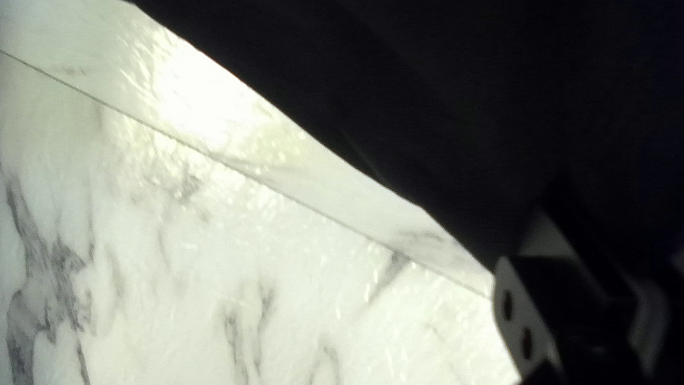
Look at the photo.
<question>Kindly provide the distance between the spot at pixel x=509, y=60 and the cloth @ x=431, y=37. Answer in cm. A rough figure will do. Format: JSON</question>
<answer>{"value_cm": 2}</answer>
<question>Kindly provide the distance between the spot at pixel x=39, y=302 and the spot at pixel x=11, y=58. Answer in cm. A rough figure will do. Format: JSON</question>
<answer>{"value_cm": 13}</answer>
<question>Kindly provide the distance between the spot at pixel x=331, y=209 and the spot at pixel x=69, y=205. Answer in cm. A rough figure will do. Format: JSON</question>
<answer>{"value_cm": 12}</answer>
